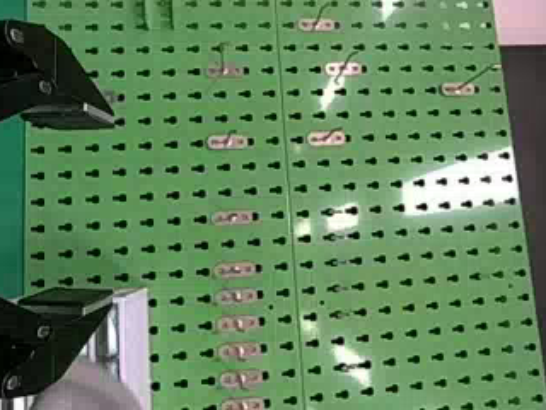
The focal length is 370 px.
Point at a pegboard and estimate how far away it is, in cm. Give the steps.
Pixel: (381, 238)
Edge pixels: (28, 204), (519, 204)
Size in pixels = 519 − 28 = 491 px
Real size ≈ 98.4 cm
Distance = focal length × real size / size in pixels = 370 × 98.4 / 491 = 74.2 cm
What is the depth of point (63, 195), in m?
0.682
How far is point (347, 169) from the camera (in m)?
0.742
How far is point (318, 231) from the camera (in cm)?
72.2
